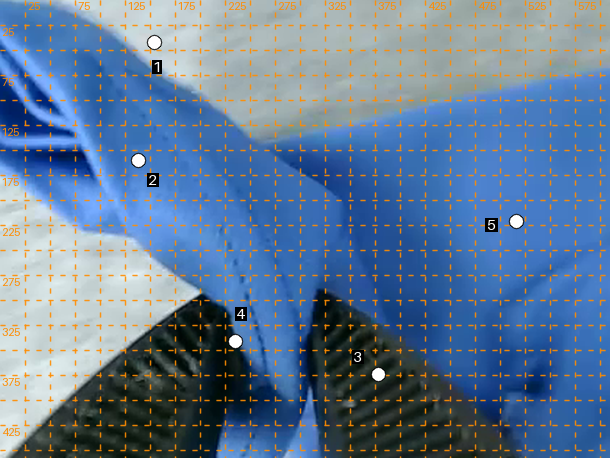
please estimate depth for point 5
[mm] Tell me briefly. 201 millimeters from the camera.
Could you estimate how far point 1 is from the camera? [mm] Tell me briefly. Approximately 219 millimeters.
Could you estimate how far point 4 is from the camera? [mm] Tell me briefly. Estimated at 122 millimeters.
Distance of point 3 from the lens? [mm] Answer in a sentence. It's roughly 102 millimeters from the lens.
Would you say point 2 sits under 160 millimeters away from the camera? Yes.
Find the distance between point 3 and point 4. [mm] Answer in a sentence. My estimate is 31 millimeters.
